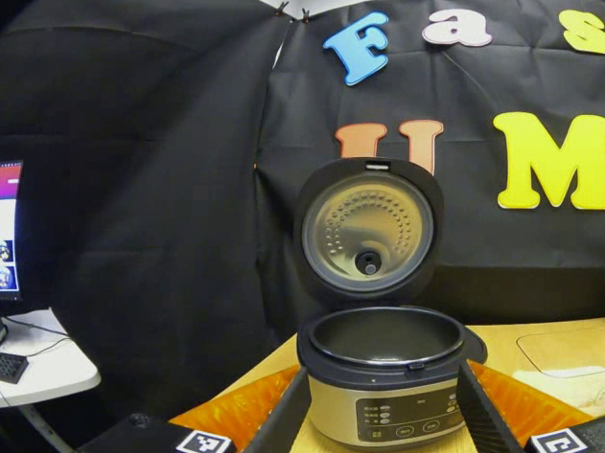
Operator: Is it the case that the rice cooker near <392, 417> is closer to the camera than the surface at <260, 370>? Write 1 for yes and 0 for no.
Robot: 1
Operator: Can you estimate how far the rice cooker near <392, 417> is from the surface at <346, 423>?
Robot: 47 millimeters
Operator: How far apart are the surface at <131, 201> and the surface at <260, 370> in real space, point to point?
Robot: 614 millimeters
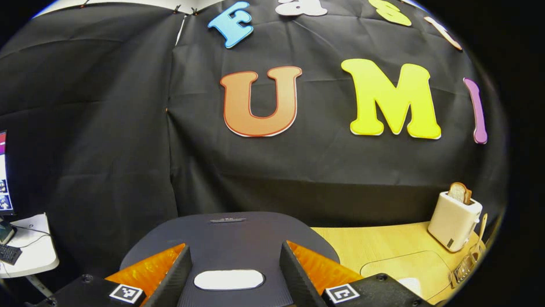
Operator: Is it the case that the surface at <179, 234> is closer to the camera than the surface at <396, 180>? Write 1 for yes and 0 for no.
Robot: 1
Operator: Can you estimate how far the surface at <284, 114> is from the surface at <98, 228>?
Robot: 906 millimeters
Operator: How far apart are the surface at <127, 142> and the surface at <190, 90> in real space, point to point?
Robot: 369 millimeters
